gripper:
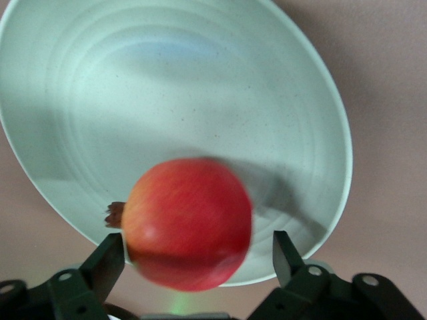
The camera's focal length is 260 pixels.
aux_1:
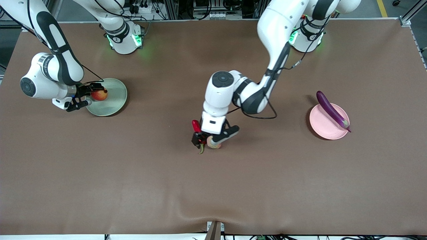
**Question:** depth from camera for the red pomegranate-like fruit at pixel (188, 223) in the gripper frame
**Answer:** around 0.123 m

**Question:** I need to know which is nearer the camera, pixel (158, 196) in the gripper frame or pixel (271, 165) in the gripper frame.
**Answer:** pixel (158, 196) in the gripper frame

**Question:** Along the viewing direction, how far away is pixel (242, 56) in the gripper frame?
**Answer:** around 0.123 m

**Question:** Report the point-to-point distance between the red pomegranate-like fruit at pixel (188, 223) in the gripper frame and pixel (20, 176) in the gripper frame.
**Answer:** around 0.195 m

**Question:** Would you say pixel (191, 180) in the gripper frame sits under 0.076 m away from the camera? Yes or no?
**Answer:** no

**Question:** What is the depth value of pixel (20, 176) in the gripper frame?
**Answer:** around 0.230 m

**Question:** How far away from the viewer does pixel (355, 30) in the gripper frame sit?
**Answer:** around 0.113 m

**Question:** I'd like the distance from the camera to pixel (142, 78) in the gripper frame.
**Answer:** around 0.147 m

